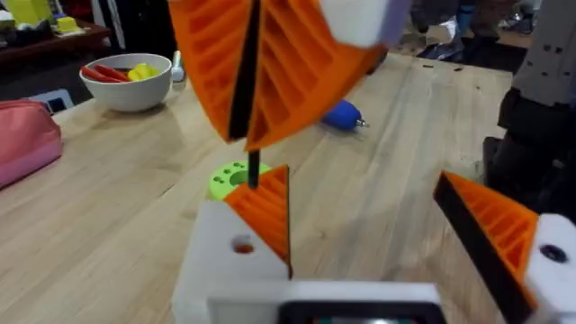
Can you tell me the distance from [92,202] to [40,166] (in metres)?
0.122

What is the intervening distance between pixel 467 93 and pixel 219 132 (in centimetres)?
70.7

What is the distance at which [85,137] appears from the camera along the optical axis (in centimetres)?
52.9

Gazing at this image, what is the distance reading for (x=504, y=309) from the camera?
0.136 meters

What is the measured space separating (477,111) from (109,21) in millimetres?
3439

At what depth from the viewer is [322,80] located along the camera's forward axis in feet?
0.396

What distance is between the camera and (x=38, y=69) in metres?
2.651

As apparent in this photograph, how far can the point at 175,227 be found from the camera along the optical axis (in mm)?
378

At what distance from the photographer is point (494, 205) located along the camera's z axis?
0.519 feet

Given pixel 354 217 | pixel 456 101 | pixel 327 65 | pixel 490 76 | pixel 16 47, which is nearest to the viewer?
pixel 327 65

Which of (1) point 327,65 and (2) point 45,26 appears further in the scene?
(2) point 45,26

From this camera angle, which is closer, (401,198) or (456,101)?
(401,198)

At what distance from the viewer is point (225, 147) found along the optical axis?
51.4 cm

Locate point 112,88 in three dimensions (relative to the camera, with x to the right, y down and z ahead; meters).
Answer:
(-0.279, -0.124, 0.528)

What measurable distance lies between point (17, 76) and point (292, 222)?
3047mm

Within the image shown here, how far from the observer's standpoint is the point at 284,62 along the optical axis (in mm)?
128

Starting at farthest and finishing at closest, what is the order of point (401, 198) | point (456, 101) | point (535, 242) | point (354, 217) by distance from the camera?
point (456, 101) > point (401, 198) > point (354, 217) > point (535, 242)

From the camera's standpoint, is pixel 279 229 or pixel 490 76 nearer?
pixel 279 229

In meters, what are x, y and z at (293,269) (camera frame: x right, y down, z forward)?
(0.009, 0.108, 0.340)

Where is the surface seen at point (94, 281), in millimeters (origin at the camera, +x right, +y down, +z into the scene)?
(-186, 113, 319)

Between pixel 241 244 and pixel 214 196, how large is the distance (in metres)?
0.293

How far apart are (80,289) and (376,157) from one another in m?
0.405

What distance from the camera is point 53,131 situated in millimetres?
479
